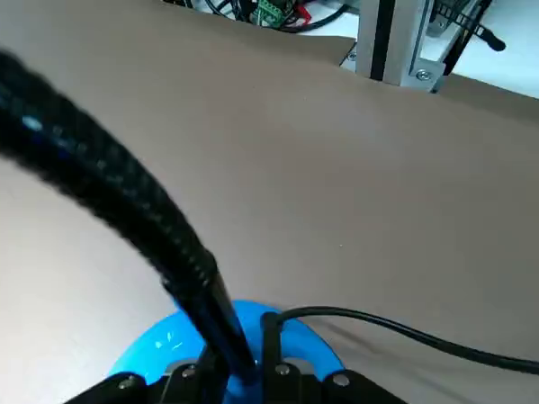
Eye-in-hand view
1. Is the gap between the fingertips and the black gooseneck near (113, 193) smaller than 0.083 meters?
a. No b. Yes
a.
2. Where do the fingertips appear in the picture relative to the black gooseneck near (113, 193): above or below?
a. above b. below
b.
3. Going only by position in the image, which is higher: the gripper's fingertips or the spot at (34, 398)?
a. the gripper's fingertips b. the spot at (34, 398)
a.
